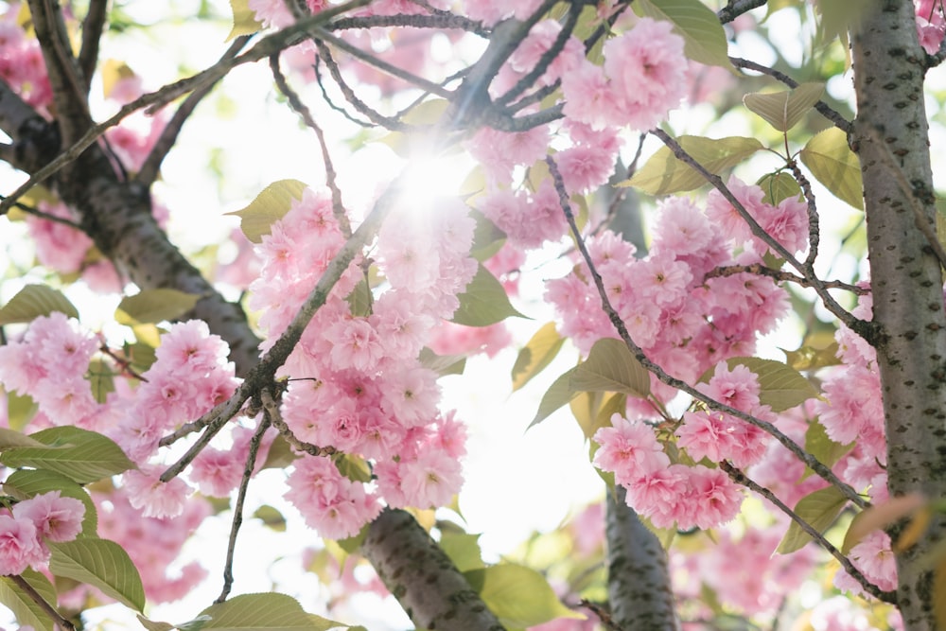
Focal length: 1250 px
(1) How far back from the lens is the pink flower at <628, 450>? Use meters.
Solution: 0.798 meters.
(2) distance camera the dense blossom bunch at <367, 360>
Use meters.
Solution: 0.785 meters.
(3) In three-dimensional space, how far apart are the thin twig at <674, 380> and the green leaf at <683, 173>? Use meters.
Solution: 0.192 meters.
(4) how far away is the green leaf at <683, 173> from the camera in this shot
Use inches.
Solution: 34.1 inches.
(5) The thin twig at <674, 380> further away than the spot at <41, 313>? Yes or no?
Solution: No.
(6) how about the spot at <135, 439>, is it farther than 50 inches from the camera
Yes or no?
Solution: No.
